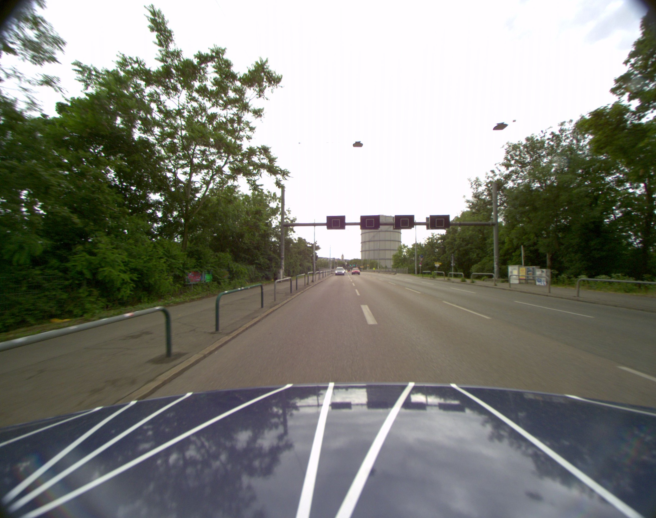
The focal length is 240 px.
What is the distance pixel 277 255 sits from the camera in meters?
27.4

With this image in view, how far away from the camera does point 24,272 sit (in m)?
6.86

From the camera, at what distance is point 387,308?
8956mm

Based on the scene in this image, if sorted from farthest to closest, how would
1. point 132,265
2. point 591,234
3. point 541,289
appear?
point 591,234 → point 541,289 → point 132,265

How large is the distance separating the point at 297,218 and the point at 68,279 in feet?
72.8

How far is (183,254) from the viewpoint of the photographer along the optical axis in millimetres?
13294

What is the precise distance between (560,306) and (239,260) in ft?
64.9

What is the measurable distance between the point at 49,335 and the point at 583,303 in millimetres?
17885

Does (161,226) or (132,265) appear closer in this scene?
(132,265)

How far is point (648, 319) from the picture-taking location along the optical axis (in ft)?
23.7

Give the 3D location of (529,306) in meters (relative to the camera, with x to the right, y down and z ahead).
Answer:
(8.33, 1.95, 9.53)

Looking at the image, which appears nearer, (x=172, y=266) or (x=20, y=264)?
(x=20, y=264)

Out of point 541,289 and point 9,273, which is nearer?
point 9,273

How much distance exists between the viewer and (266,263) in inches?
859

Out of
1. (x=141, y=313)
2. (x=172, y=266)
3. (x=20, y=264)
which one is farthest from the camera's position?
(x=172, y=266)

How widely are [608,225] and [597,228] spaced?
1.27 m

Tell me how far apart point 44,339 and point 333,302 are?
8211 mm

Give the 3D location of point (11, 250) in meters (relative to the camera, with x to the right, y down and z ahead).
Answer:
(-7.49, -0.19, 5.78)

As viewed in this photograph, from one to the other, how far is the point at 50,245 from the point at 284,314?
741cm

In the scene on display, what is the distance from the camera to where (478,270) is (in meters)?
25.6

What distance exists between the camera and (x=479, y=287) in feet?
58.4

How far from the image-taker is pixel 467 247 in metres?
37.8

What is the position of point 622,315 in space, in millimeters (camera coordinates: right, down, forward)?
(10311, 1960, 8035)
